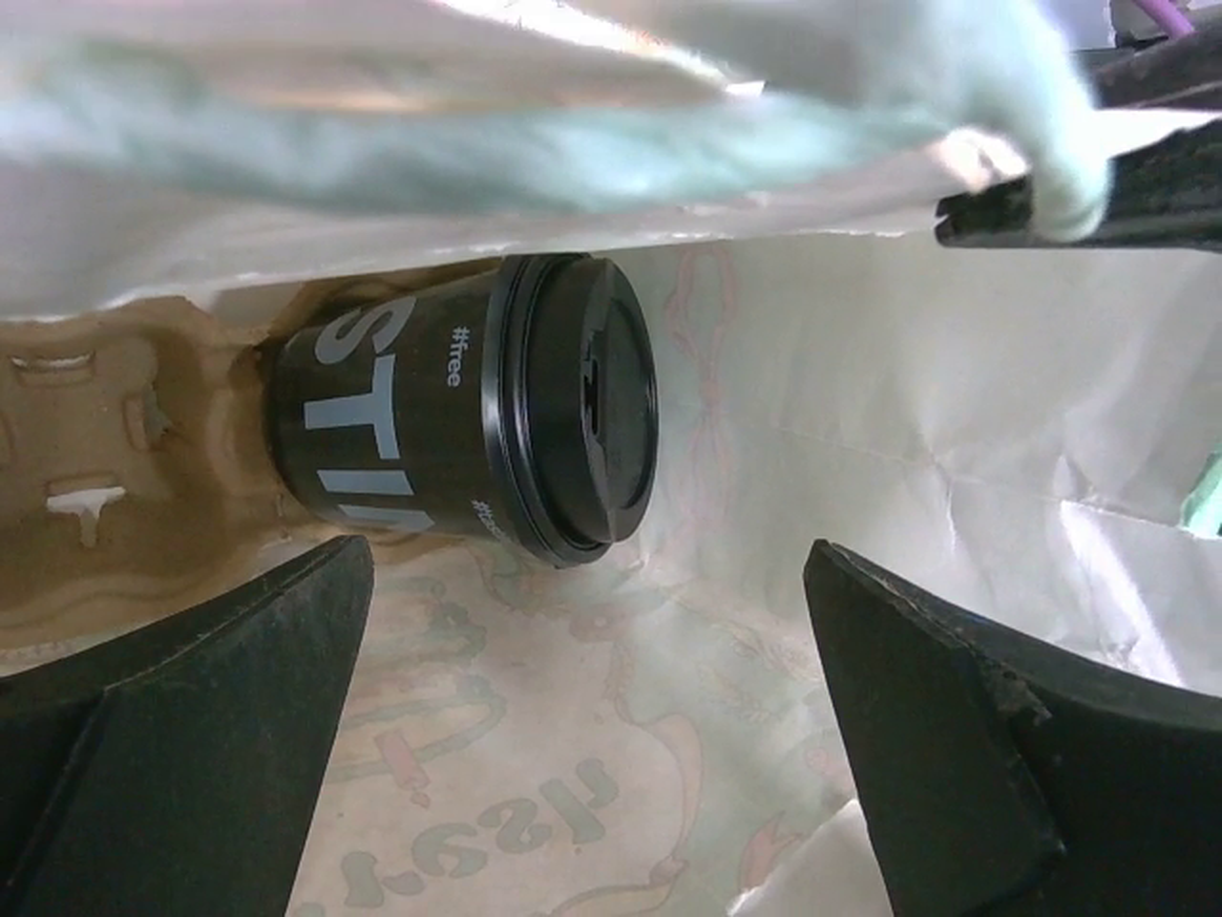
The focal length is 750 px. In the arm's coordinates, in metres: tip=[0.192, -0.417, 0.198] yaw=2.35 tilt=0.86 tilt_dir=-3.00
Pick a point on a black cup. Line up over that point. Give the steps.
Black cup: pixel (478, 405)
Going straight down, the gripper lands at: (505, 513)
Gap right in the picture ≈ -0.006 m
Gap up in the picture ≈ 0.025 m
Picture right, in the arm's axes = (cos(yaw), sin(yaw)) = (cos(2.35), sin(2.35)) = (-0.703, 0.711)
Picture up, in the arm's axes = (-sin(yaw), cos(yaw)) = (-0.711, -0.703)
Move = gap right * picture right + gap up * picture up = -0.006 * (-0.703, 0.711) + 0.025 * (-0.711, -0.703) = (-0.014, -0.022) m
Target = tip + move = (0.192, -0.417) + (-0.014, -0.022) = (0.178, -0.439) m
Distance to move = sqrt((-0.014)^2 + (-0.022)^2) = 0.026 m
Lined up before moving (within 0.02 m)? 0.026 >= 0.02, so no
